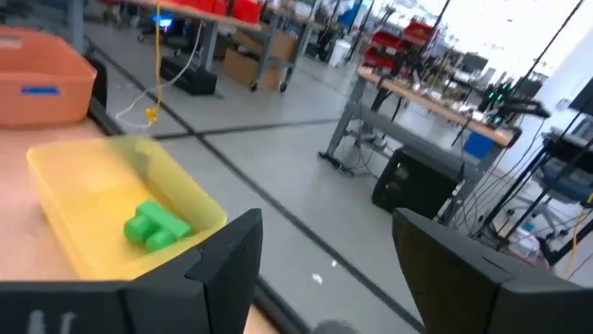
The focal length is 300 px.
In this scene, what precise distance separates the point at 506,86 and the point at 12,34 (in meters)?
2.672

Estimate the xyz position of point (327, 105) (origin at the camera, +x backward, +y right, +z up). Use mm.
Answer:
(-4098, 401, 870)

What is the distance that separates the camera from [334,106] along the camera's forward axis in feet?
13.639

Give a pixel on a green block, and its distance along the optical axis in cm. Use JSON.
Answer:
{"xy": [152, 225], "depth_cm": 31.8}

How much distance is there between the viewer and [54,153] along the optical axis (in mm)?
308

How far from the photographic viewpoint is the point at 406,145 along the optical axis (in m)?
2.166

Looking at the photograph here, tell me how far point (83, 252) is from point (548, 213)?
3.165 meters

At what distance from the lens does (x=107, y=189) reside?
1.210 ft

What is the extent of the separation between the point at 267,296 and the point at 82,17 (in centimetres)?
272.1

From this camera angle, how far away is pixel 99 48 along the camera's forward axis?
3.093m

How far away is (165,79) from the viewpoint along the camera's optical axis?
297.4 cm

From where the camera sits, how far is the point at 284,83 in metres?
3.871

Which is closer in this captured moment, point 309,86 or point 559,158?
point 559,158

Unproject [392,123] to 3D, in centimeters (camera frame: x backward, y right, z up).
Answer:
(-226.2, 71.2, 34.1)

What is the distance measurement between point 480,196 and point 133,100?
312.8cm

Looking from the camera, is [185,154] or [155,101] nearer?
[185,154]

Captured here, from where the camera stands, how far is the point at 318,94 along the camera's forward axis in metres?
4.434

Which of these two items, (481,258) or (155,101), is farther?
(155,101)
